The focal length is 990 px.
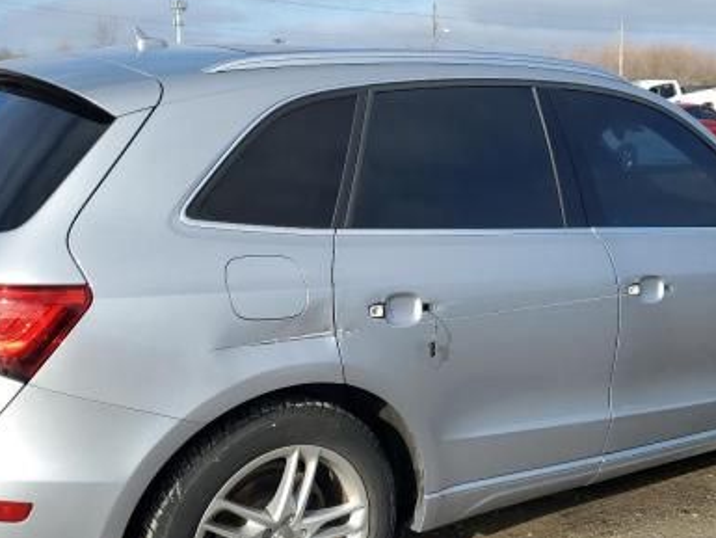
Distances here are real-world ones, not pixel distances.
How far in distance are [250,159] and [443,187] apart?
67 cm

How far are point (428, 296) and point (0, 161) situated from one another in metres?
1.28

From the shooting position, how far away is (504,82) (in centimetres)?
343

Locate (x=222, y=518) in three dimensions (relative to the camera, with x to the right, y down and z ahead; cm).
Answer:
(-39, 72, 284)

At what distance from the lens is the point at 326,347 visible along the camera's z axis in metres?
2.77

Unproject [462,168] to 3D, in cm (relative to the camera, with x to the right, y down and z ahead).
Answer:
(34, -33, 323)

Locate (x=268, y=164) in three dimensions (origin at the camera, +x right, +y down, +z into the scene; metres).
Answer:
(-0.25, -0.30, 2.85)

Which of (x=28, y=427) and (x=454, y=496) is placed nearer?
(x=28, y=427)

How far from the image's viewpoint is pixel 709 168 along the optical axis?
13.0ft

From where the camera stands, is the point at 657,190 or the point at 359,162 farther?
the point at 657,190

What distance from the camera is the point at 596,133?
11.9 ft

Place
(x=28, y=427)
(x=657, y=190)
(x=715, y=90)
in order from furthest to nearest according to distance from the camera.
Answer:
(x=715, y=90) → (x=657, y=190) → (x=28, y=427)

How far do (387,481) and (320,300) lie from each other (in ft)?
2.14

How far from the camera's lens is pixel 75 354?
247 centimetres

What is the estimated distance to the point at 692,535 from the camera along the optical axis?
387 cm

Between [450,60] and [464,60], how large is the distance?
5 cm

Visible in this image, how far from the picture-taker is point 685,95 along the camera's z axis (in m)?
43.2

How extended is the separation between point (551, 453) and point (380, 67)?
142cm

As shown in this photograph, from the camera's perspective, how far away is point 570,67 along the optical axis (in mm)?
3731

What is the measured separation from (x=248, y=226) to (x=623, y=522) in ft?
7.11

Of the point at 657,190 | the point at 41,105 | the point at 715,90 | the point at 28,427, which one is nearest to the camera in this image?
the point at 28,427

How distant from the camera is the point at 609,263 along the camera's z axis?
3.42 metres

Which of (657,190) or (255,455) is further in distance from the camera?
(657,190)
